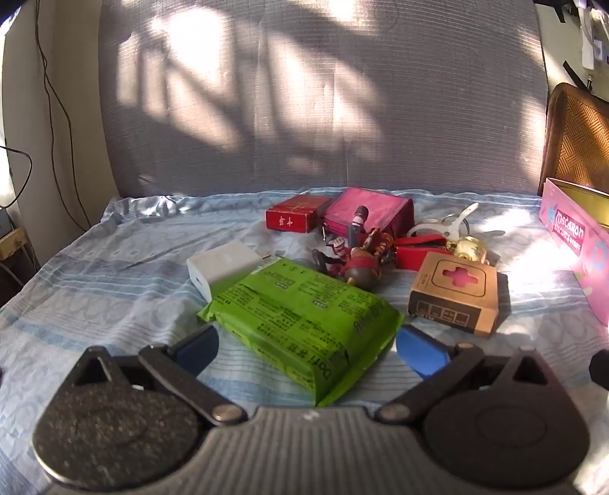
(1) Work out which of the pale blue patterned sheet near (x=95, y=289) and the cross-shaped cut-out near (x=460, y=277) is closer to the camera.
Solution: cross-shaped cut-out
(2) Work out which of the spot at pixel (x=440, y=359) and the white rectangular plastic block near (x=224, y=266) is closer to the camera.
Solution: spot at pixel (x=440, y=359)
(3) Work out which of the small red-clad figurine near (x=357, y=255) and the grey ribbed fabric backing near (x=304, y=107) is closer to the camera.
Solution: small red-clad figurine
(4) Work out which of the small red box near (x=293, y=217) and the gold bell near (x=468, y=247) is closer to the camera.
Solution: gold bell
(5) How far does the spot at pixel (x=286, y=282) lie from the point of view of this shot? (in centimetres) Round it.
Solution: 20
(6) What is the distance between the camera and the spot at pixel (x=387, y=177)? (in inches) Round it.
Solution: 16
